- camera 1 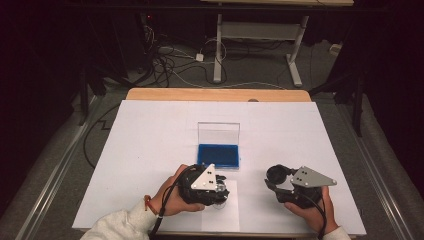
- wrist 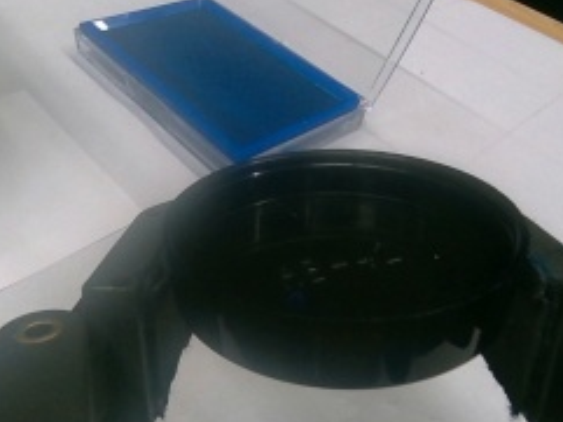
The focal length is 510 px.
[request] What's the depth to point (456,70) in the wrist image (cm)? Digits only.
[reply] 32.9
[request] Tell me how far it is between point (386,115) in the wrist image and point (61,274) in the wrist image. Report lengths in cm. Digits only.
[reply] 18.4
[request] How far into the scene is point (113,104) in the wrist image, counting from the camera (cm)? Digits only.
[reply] 25.2
